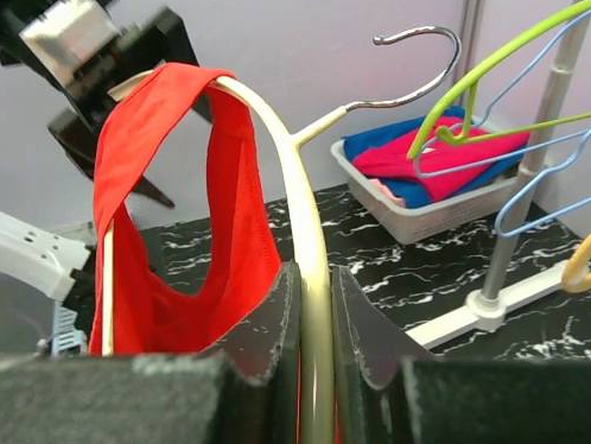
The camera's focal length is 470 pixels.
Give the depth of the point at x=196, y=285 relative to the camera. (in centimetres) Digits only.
76.1
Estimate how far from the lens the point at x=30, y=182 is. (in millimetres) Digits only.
831
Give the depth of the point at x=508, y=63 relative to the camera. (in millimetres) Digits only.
857
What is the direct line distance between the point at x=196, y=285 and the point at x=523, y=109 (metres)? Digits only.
0.679
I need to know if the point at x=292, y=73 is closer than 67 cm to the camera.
nope
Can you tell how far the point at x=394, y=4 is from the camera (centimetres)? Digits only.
84.9
